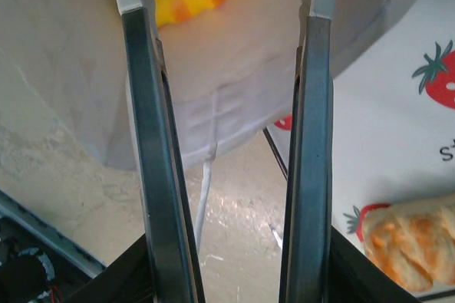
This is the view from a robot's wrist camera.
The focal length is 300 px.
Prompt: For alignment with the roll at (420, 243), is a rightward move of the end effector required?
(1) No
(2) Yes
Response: (2)

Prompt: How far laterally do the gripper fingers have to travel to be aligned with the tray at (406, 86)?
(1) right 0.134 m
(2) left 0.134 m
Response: (1)

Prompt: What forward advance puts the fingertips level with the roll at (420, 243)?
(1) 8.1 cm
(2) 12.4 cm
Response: (1)

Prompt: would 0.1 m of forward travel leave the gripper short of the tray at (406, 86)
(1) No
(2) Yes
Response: (2)

